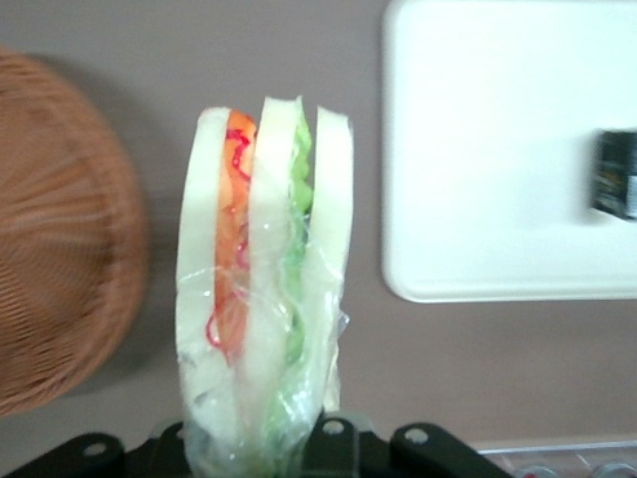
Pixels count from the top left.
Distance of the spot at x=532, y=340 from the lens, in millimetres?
460 millimetres from the camera.
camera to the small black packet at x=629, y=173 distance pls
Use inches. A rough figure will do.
It's about 15 inches away.
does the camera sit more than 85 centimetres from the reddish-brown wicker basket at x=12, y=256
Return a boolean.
False
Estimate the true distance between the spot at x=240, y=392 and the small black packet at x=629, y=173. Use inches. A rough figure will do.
15 inches
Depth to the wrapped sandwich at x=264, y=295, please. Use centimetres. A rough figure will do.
Close to 11 centimetres.
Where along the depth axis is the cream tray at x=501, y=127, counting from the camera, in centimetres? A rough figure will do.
Somewhere near 42 centimetres.
